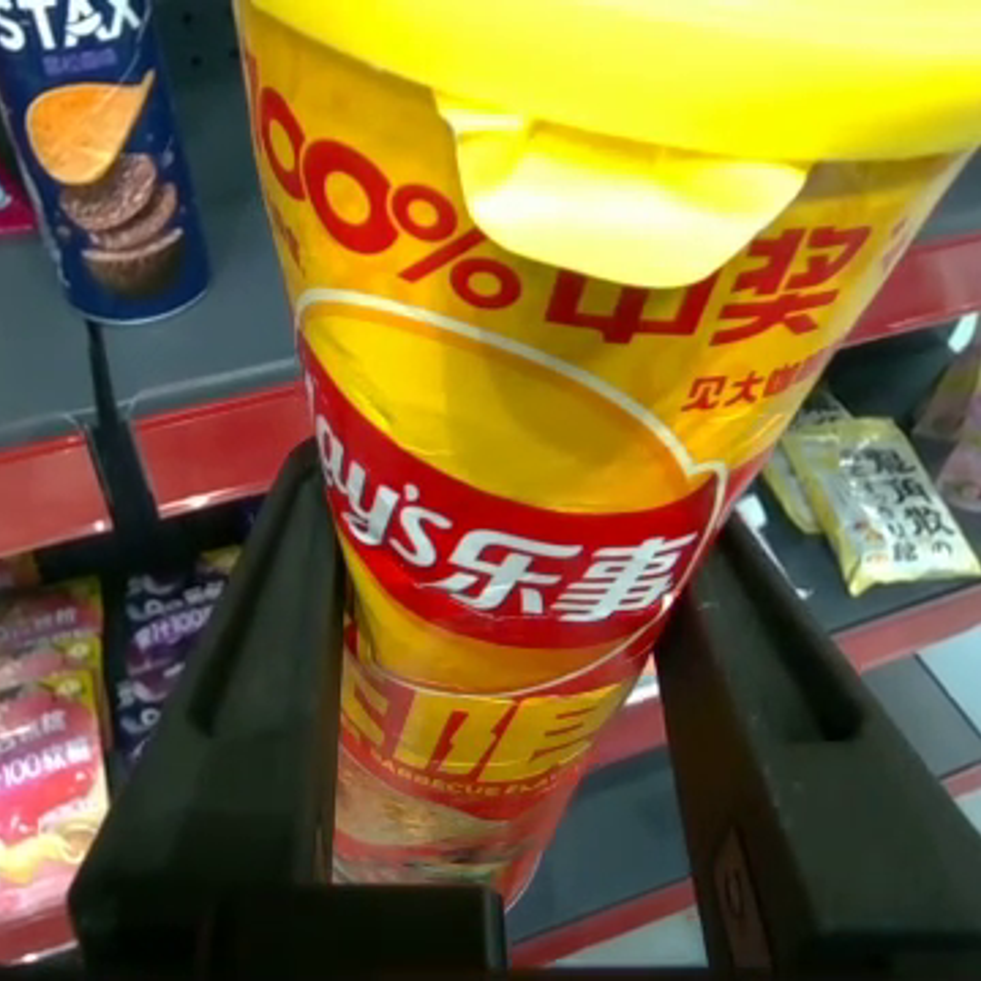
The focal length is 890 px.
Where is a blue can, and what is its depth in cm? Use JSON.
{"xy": [72, 50], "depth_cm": 30.2}
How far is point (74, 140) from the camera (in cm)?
32.4
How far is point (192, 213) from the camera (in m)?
0.374
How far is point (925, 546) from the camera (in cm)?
79.6
